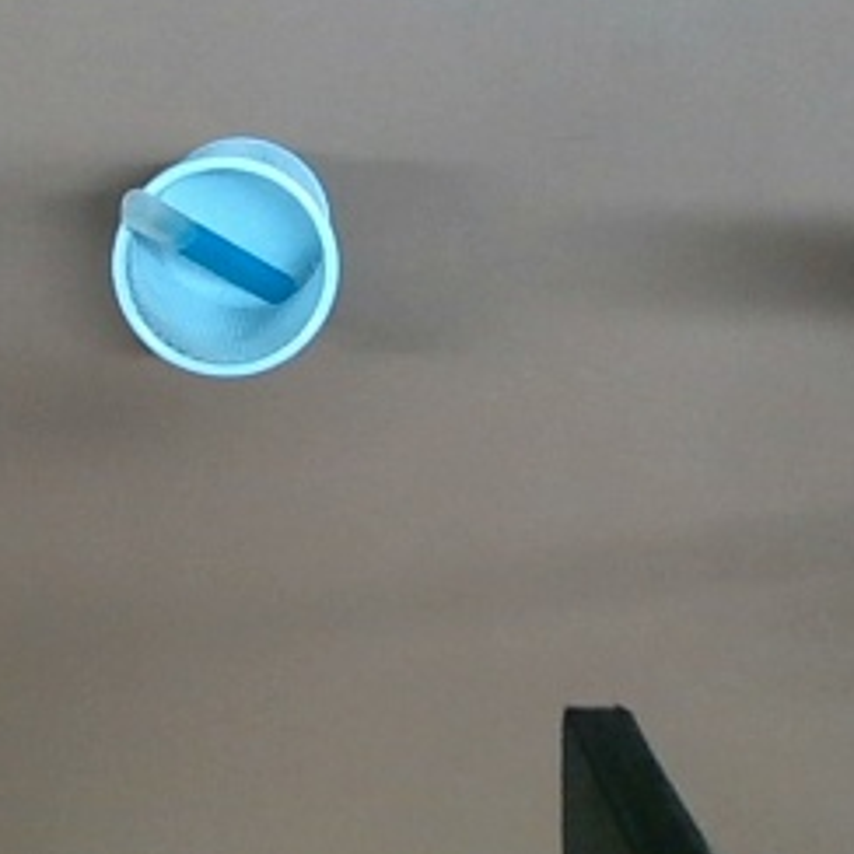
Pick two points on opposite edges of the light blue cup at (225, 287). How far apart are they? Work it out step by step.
Actual size ≈ 9.7 cm
Endpoints: (225, 141), (225, 376)
Size in the image = 376 − 141 = 235 px
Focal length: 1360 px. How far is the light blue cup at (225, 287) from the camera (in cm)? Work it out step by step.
Depth = focal length × actual size ÷ size in the image = 1360 × 9.7 ÷ 235 = 56.1 cm
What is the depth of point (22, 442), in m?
0.659
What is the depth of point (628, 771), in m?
0.130
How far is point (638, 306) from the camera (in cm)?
63.4
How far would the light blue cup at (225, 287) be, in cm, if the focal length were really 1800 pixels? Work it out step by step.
Depth = focal length × actual size ÷ size in the image = 1800 × 9.7 ÷ 235 = 74.3 cm
